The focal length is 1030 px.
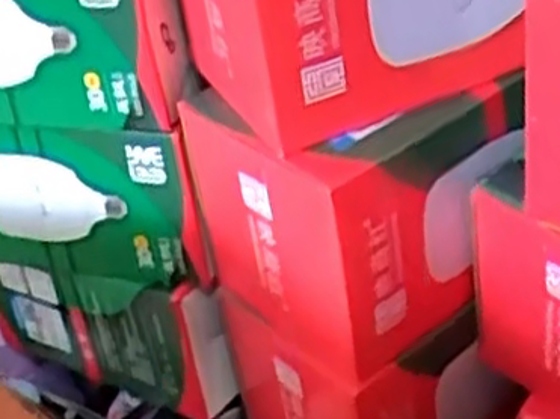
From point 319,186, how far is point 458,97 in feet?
0.299

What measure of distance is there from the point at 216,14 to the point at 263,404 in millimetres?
288

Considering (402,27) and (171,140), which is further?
(171,140)

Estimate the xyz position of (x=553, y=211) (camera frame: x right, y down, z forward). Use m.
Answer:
(0.133, 0.002, 0.491)

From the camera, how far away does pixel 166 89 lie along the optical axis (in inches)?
23.27

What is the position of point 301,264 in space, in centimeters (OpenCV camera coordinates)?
(1.2, 2.9, 54.6)

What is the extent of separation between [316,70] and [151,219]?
0.180m

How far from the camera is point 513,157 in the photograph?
1.791 ft

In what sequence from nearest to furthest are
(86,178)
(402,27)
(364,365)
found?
(402,27) < (364,365) < (86,178)

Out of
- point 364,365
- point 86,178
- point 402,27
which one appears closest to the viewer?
point 402,27

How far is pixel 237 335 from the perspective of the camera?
68.8 cm

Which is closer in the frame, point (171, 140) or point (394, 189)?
point (394, 189)

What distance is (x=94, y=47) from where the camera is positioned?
1.873 ft

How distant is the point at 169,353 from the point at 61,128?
156 mm

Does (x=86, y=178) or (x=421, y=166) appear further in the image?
(x=86, y=178)

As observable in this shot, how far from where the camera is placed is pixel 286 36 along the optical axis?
47.0 cm

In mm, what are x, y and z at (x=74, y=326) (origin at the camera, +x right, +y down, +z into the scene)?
(-135, 77, 719)

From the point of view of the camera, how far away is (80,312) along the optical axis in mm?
703

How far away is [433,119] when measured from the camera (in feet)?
1.699

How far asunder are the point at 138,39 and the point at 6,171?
0.423 feet

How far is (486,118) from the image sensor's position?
53.3cm

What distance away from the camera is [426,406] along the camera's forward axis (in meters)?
0.595

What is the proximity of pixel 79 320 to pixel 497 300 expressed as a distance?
0.288m
